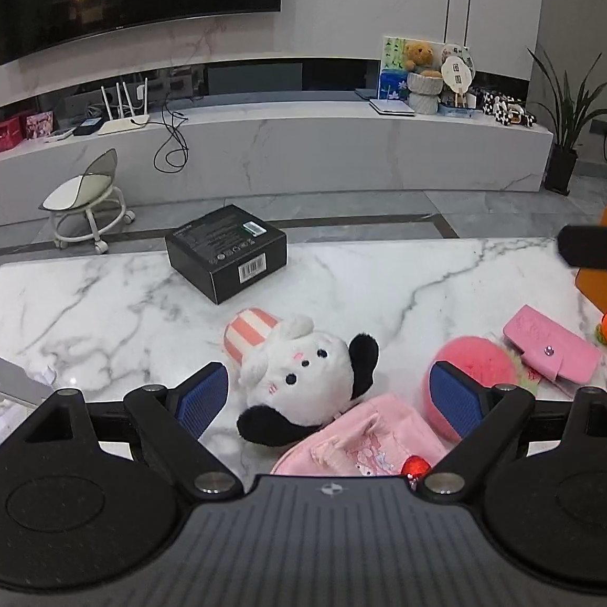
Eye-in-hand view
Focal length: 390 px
Cutting the print down the middle and keeping only the right piece, would you still have most of the pink wallet? Answer in JSON.
Answer:
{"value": "yes"}
Reading across the image the way English is read, which one comes earlier, the pink wallet or the white plush toy? Answer in JSON.
Answer:
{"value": "the white plush toy"}
